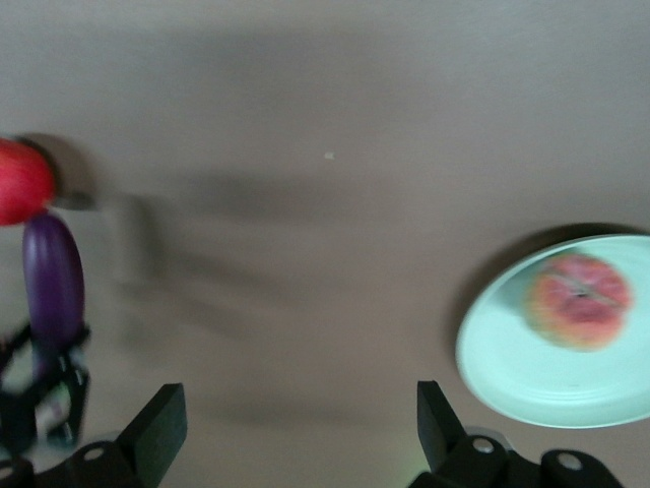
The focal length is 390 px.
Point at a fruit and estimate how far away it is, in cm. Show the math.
Location: (579, 300)
Endpoints: (532, 284), (623, 319)
Size in pixels = sqrt((623 - 532)^2 + (319 - 284)^2) = 97 px
Real size ≈ 6.9 cm
Distance = focal length * real size / size in pixels = 390 * 6.9 / 97 = 27.7 cm
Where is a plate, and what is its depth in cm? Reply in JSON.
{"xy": [538, 381], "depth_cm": 39.7}
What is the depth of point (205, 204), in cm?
35.7
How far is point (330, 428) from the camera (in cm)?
48.9
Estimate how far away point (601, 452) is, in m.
0.45
